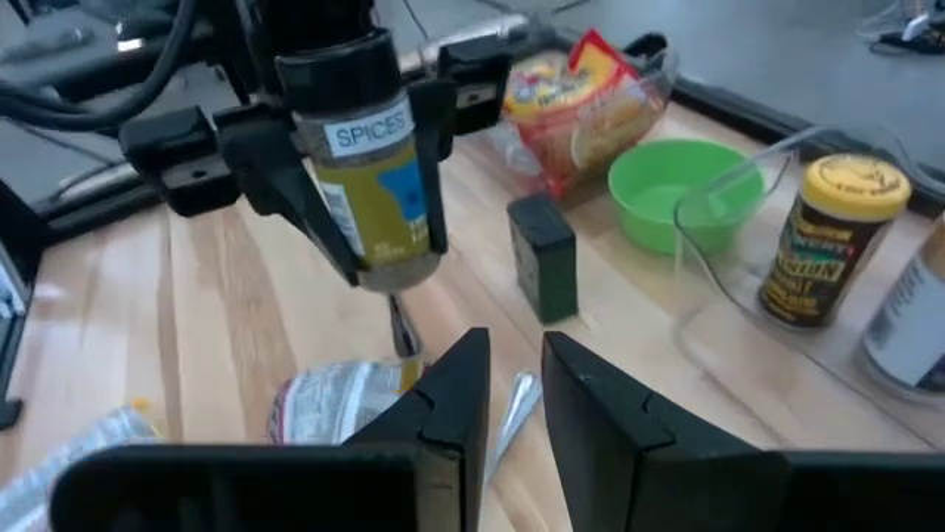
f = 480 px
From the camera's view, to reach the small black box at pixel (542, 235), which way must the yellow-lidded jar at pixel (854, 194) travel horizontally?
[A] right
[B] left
[B] left
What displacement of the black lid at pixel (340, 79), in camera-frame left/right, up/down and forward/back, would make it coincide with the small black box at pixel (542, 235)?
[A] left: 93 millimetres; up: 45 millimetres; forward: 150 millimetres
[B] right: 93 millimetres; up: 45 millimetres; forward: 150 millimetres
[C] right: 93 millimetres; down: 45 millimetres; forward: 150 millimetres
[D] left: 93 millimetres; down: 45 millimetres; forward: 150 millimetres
[C] right: 93 millimetres; down: 45 millimetres; forward: 150 millimetres
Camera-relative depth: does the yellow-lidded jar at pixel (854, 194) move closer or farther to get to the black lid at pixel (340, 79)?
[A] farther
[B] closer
[B] closer
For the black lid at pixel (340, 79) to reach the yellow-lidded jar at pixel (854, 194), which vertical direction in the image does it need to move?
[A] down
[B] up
[A] down
